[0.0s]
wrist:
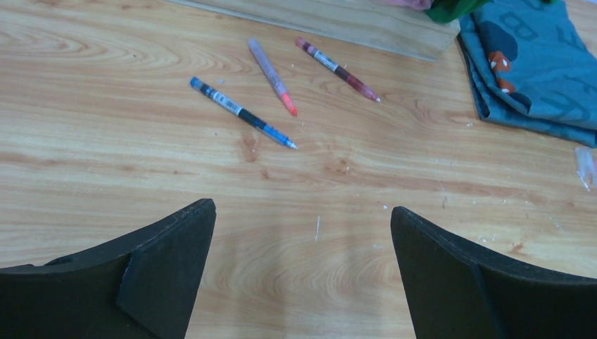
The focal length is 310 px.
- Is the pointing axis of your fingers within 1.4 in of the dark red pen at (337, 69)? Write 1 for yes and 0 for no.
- 0
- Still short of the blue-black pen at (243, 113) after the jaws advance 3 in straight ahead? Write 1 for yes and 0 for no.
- 1
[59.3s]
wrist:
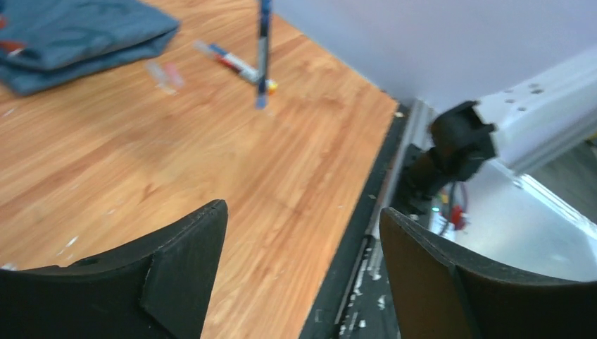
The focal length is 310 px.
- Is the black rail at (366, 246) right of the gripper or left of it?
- right
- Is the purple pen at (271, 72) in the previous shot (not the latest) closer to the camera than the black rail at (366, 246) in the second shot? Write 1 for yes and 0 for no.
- 1
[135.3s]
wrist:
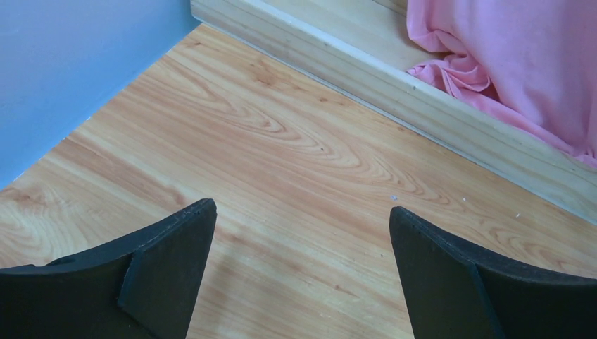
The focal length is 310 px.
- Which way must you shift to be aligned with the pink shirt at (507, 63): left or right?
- right
